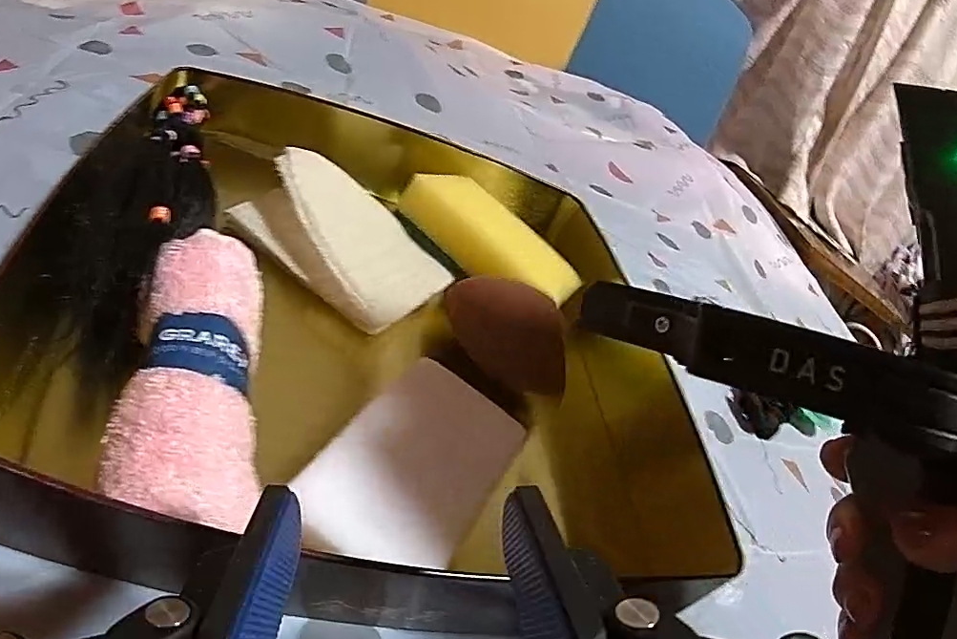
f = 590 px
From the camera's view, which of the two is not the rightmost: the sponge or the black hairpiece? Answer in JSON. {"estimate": "the black hairpiece"}
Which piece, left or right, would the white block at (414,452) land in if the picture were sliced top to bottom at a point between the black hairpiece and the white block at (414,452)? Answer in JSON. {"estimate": "right"}
